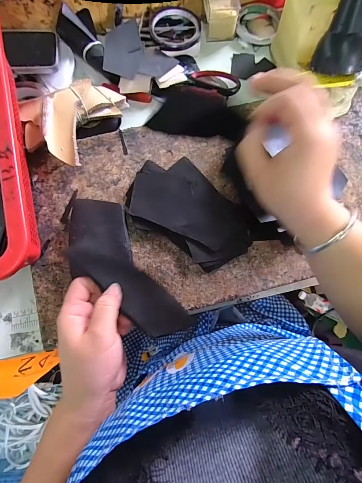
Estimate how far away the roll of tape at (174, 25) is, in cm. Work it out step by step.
Endpoints: (148, 28), (201, 28)
Real span: about 9.2 cm
Apparent span = 201 - 148 = 53 px
Focal length: about 260 px
Depth = focal length * real span / apparent span = 260 * 9.2 / 53 = 45.1 cm
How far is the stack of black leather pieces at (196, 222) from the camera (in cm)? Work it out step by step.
Endpoints: (145, 162), (242, 254)
Real span: about 19.4 cm
Apparent span = sqrt((242 - 145)^2 + (254 - 162)^2) = 134 px
Depth = focal length * real span / apparent span = 260 * 19.4 / 134 = 37.6 cm
